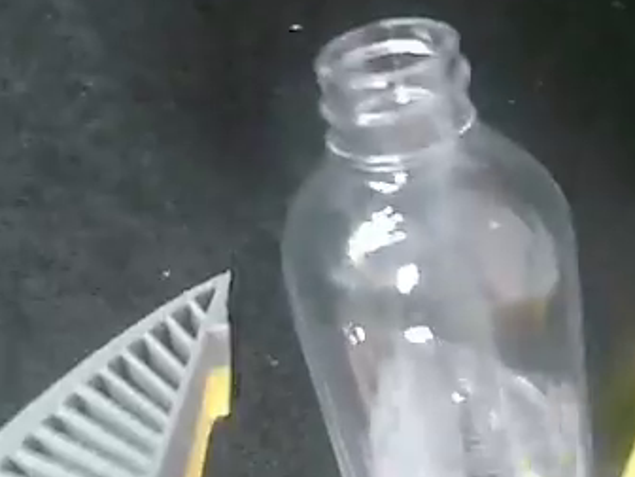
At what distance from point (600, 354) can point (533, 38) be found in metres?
0.067

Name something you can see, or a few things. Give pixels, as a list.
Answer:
- uncapped bottle (437, 305)

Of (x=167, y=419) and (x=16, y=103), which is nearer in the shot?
(x=167, y=419)

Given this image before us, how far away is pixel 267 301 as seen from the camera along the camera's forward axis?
0.152 meters

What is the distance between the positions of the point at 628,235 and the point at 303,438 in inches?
2.84

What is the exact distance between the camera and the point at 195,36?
0.412ft

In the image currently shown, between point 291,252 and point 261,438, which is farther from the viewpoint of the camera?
point 261,438

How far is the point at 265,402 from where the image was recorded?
165mm

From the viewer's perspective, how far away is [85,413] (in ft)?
0.332

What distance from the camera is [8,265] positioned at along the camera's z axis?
0.143 meters

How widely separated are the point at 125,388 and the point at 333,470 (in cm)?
8.0

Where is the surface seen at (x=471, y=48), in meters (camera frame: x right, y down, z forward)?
(0.024, -0.029, 0.131)

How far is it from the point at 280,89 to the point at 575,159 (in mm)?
52

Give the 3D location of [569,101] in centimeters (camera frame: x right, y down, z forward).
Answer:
(4.1, -2.2, 13.8)

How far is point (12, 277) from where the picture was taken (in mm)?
144

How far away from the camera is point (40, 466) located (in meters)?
0.093

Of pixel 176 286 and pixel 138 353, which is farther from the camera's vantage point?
pixel 176 286

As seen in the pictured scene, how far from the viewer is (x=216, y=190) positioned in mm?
139
